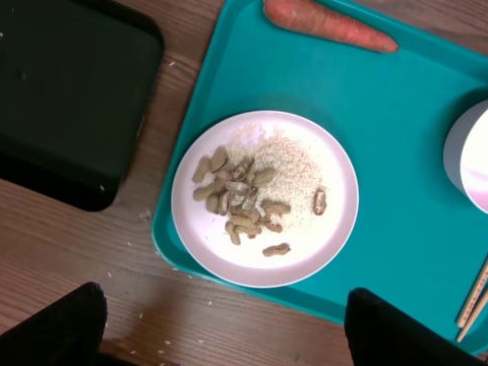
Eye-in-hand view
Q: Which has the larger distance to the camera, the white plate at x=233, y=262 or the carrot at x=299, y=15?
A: the white plate
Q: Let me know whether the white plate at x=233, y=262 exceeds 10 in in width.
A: nope
